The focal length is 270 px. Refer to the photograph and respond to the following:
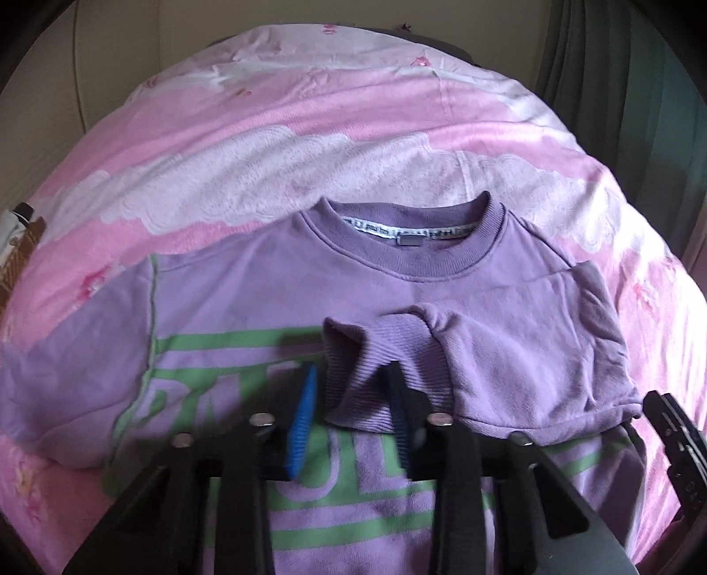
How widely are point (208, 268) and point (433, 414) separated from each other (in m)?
0.17

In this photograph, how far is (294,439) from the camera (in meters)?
0.07

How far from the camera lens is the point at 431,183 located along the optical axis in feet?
0.80

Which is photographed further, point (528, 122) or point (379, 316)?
point (528, 122)

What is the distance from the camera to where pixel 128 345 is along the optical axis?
127 mm

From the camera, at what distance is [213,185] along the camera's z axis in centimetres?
22.3

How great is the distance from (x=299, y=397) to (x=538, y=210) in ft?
0.95

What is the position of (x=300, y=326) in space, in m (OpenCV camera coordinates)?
(-0.028, 0.014, 0.153)

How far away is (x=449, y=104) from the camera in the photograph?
1.094 feet

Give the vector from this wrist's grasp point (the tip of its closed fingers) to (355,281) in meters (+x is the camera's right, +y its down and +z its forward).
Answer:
(0.004, -0.047, 0.044)

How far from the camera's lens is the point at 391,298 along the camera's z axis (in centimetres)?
17.3

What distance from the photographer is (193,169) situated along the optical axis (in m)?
0.22

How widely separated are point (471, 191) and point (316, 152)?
15.9 centimetres

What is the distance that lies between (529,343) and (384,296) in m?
0.11

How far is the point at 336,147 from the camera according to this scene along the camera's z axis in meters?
0.24

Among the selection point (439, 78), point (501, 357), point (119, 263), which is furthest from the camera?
point (439, 78)

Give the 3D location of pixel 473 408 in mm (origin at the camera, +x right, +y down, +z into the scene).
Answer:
(60, 52, 116)

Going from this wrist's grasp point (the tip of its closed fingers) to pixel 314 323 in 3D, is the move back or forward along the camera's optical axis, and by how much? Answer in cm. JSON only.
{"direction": "forward", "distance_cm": 2.5}

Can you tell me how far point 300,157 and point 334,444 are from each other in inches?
9.57

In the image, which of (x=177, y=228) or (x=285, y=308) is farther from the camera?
(x=177, y=228)

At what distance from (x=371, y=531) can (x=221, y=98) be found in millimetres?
585

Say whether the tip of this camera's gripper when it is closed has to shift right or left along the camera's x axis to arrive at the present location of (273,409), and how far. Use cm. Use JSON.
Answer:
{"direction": "left", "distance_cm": 2.5}

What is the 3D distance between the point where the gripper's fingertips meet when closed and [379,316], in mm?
46

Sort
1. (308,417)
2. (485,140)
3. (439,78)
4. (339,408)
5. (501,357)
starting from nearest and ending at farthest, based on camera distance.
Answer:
(308,417) < (339,408) < (501,357) < (485,140) < (439,78)

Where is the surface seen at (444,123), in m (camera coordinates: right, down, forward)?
(0.126, -0.237, 0.293)

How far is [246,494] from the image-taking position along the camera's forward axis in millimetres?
48

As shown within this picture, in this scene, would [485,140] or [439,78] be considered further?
[439,78]
